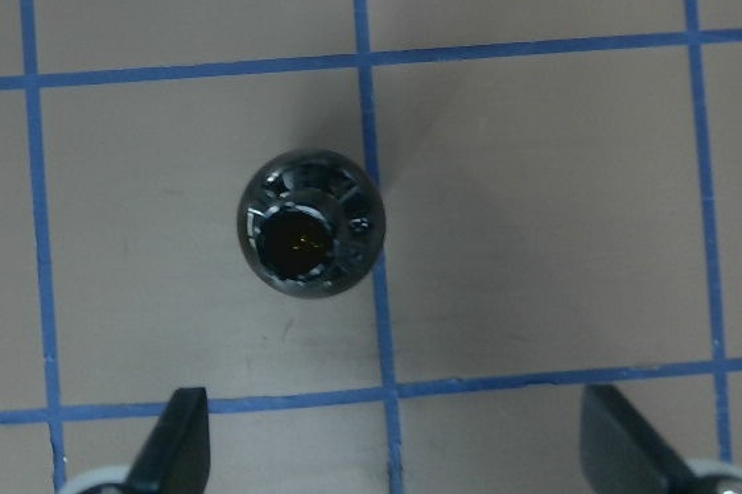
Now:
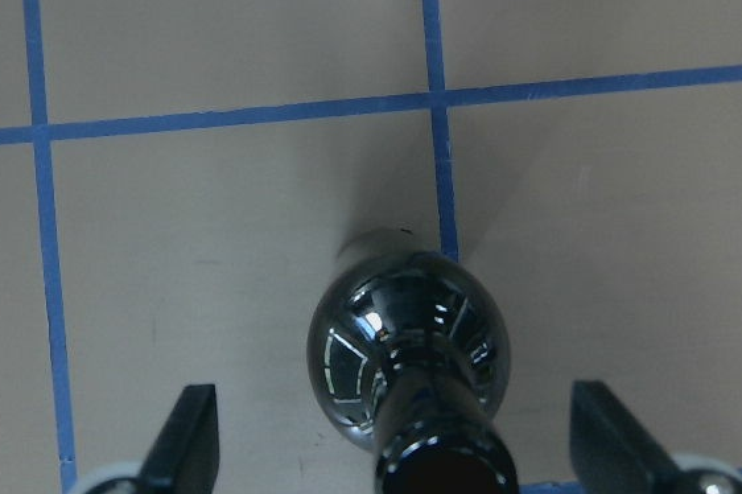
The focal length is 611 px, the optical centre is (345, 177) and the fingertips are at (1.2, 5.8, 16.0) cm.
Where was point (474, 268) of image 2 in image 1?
[392, 200]
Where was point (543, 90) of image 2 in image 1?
[449, 54]
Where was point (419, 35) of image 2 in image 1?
[349, 6]
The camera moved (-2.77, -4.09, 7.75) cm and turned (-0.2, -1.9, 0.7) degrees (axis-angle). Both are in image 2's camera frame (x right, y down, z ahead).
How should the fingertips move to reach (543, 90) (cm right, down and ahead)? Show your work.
In image 1: (449, 54)
Lens distortion: small
With the camera's turn undone = (449, 54) rotated by (0.2, 1.9, -0.7) degrees = (469, 50)
Disparity in x = 469 − 543 = -74 px
Pixels from centre = 469 − 345 = 124 px
Depth = (focal length × move right − pixels from centre × move ahead) ÷ disparity = (611 × (-2.77) − 124 × 7.75) ÷ (-74) = (-1692.47 − 961) ÷ (-74) = -2653.47 ÷ (-74) = 35.9 cm
Right of the camera = (x − centre x) × depth ÷ focal length = (543 − 345) × 35.9 ÷ 611 = 11.6 cm
Down from the camera = (y − centre y) × depth ÷ focal length = (90 − 177) × 35.9 ÷ 611 = -5.1 cm
From the fingertips = (right, down, depth) − fingertips = (11.6, -5.1, 35.9) − (1.2, 5.8, 16.0) = (10.4, -10.9, 19.9) cm
Between the fingers? no
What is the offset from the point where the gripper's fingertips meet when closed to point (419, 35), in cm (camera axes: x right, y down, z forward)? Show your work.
In image 1: (349, 6)
Lens distortion: small
With the camera's turn undone = (349, 6) rotated by (0.2, 1.9, -0.7) degrees = (367, 3)
Disparity in x = 367 − 419 = -52 px
Pixels from centre = 367 − 345 = 22 px
Depth = (focal length × move right − pixels from centre × move ahead) ÷ disparity = (611 × (-2.77) − 22 × 7.75) ÷ (-52) = (-1692.47 − 170.5) ÷ (-52) = -1862.97 ÷ (-52) = 35.8 cm
Right of the camera = (x − centre x) × depth ÷ focal length = (419 − 345) × 35.8 ÷ 611 = 4.3 cm
Down from the camera = (y − centre y) × depth ÷ focal length = (35 − 177) × 35.8 ÷ 611 = -8.3 cm
From the fingertips = (right, down, depth) − fingertips = (4.3, -8.3, 35.8) − (1.2, 5.8, 16.0) = (3.1, -14.1, 19.8) cm
Between the fingers? no
